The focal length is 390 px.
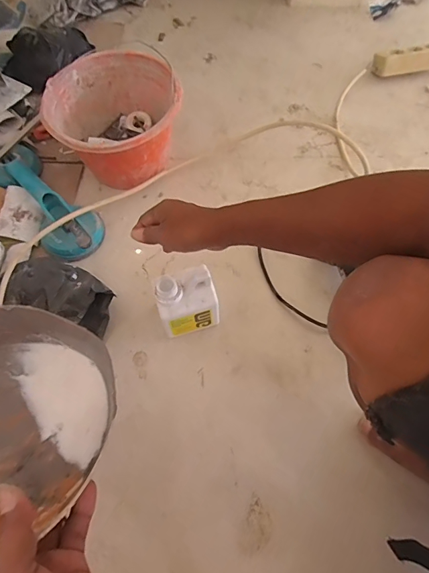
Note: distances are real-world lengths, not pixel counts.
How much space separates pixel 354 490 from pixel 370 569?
0.10 metres

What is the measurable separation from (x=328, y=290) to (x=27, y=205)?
0.60 metres

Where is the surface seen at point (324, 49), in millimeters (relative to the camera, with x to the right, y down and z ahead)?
(294, -635, 1058)

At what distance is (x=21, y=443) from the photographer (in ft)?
1.12

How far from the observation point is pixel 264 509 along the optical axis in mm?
563

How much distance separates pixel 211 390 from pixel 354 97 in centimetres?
76.7

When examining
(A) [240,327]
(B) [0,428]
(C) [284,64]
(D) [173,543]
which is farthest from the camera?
(C) [284,64]

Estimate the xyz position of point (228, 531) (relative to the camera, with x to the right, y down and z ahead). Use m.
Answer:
(0.020, 0.340, 0.549)

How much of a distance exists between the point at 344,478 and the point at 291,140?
27.27 inches

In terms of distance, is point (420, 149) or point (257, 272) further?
point (420, 149)

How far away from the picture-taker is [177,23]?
114.6 centimetres

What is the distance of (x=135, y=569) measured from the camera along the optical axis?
0.53m

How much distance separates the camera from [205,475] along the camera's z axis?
57.7 cm

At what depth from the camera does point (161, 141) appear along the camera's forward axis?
2.414 ft

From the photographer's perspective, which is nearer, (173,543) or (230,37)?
(173,543)

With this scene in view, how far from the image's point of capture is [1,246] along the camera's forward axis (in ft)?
2.38

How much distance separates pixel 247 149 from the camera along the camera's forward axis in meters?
0.89

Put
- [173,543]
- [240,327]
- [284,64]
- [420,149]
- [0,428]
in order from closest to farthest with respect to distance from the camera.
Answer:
[0,428] < [173,543] < [240,327] < [420,149] < [284,64]

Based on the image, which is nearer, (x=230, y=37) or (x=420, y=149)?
(x=420, y=149)

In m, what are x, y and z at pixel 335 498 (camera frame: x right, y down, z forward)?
(0.177, 0.311, 0.579)

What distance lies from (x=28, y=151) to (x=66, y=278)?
0.36 meters

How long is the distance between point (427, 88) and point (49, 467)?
1.12m

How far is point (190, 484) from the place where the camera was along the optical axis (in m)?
0.57
